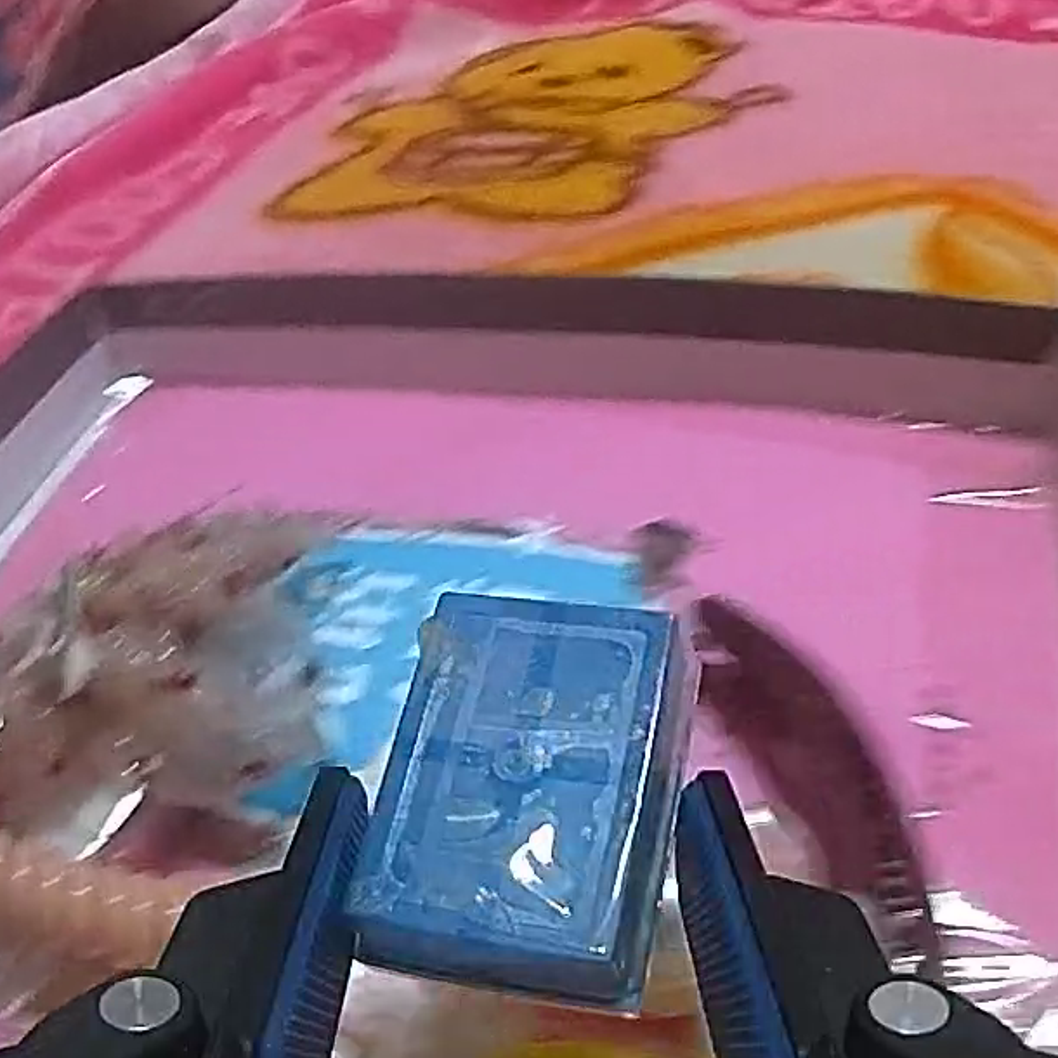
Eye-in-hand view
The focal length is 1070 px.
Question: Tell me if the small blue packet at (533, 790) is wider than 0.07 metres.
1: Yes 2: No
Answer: 2

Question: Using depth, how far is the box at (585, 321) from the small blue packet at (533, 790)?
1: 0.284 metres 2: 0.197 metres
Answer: 2

